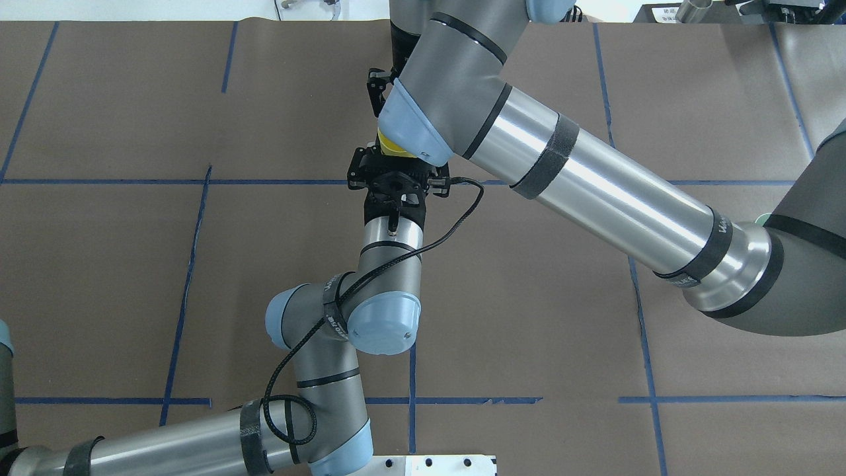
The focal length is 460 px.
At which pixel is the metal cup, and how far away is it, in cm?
(691, 12), 107.7 cm
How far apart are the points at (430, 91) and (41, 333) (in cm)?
82.6
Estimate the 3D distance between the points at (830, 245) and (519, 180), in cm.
26.8
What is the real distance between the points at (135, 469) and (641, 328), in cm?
74.8
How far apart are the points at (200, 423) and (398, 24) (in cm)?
48.1
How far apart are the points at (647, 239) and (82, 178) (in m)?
0.99
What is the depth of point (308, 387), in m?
0.53
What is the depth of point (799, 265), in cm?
39.8
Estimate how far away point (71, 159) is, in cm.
90.3
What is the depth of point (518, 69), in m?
0.99
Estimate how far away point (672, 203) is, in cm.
39.8
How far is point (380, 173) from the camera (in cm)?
52.1
